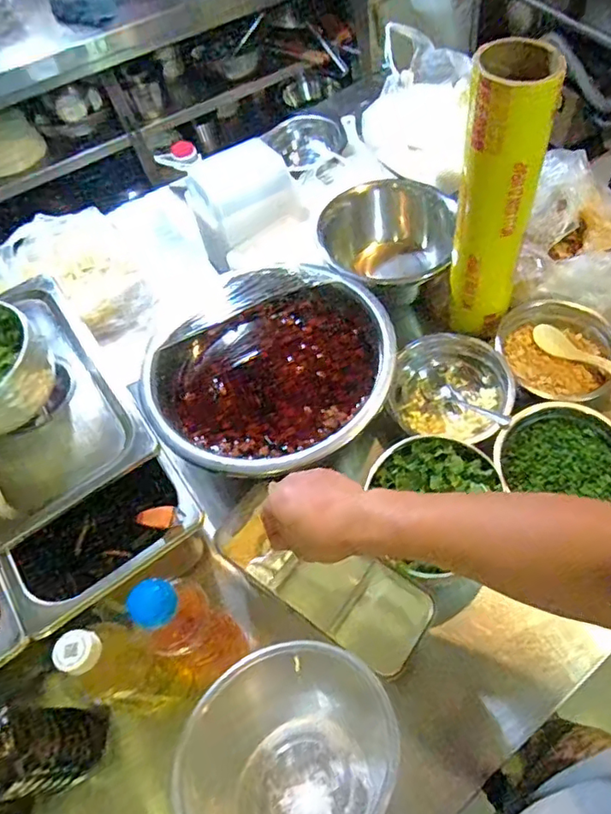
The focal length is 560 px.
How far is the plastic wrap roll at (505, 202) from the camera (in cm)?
65.3
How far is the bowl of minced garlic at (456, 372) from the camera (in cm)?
71.3
